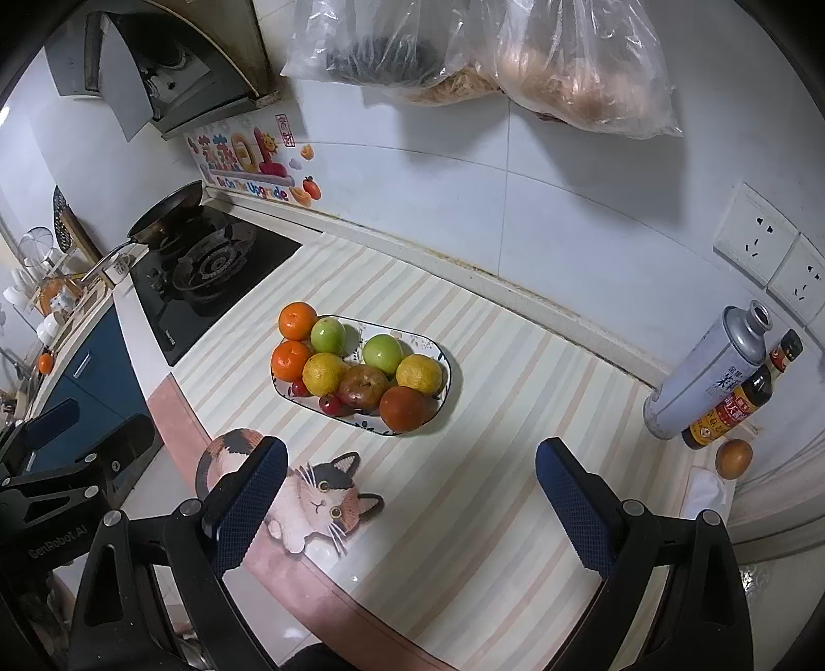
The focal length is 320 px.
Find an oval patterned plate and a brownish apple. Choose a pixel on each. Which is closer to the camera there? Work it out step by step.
Oval patterned plate: pixel (439, 356), depth ≈ 44.5 cm
Brownish apple: pixel (362, 388), depth ≈ 38.8 cm
Compare the depths: 38.8 < 44.5
Answer: brownish apple
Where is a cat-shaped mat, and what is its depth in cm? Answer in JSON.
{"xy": [320, 501], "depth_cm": 37.2}
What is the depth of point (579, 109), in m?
0.154
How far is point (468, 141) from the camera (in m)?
0.336
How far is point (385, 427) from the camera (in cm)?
40.0
